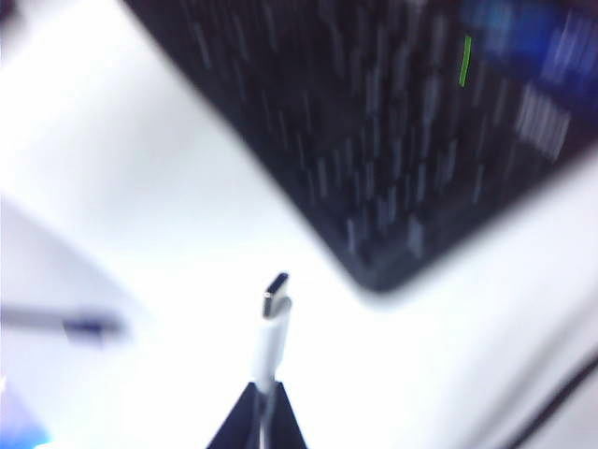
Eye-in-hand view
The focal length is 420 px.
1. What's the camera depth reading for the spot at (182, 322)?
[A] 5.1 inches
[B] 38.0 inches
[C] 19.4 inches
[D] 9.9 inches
D
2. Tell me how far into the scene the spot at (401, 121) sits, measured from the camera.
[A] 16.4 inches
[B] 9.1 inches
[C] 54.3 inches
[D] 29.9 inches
B
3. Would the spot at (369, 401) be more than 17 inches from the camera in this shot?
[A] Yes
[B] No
B
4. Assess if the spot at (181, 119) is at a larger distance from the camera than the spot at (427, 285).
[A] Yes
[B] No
A
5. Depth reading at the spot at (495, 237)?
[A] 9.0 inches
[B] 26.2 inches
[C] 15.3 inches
A
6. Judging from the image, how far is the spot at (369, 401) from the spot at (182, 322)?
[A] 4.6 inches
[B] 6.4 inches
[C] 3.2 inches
A
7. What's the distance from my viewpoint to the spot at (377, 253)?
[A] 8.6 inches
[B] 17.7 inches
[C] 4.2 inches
A
